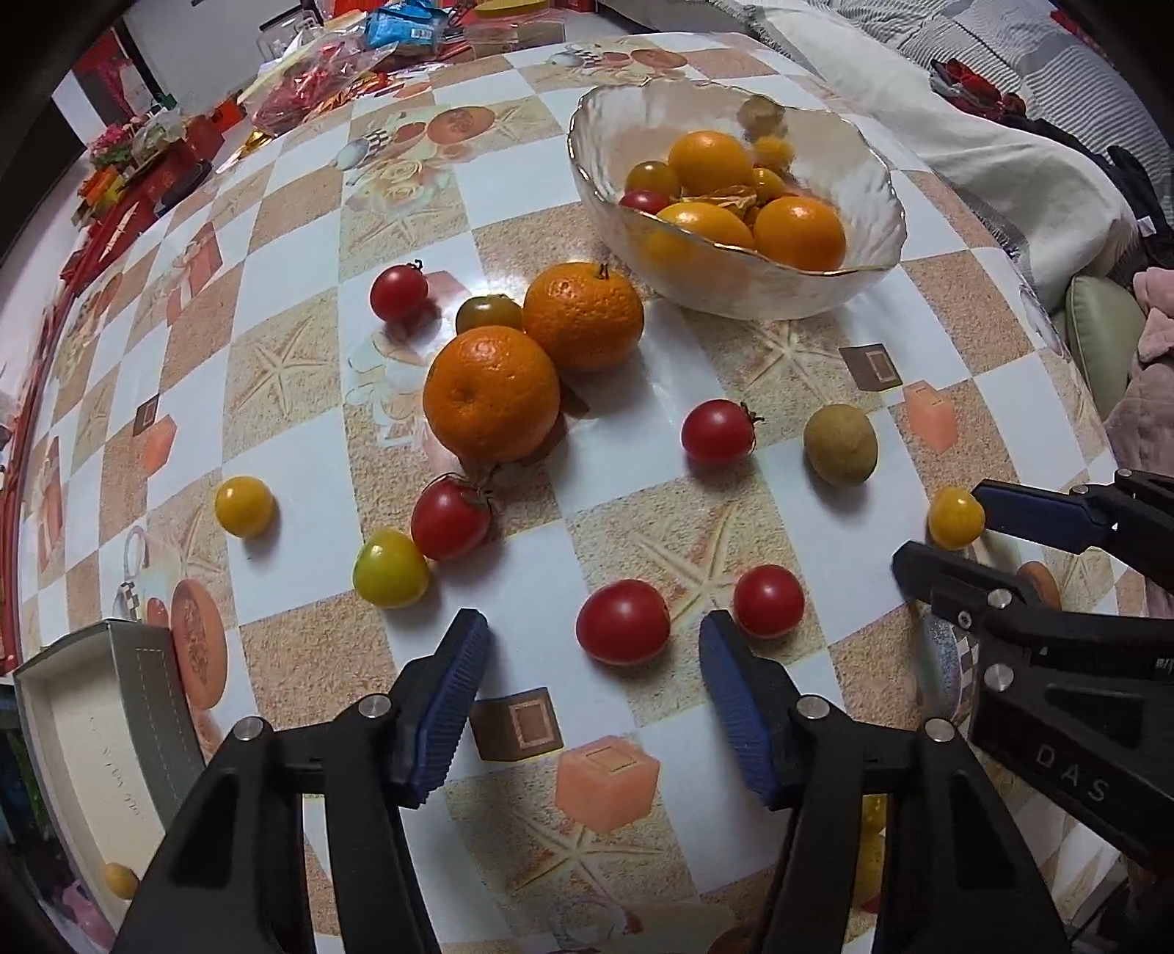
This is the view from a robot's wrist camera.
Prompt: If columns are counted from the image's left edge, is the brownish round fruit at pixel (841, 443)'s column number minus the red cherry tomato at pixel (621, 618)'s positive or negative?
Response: Positive.

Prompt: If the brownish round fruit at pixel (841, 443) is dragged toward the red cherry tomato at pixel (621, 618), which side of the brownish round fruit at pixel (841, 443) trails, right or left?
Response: Right.

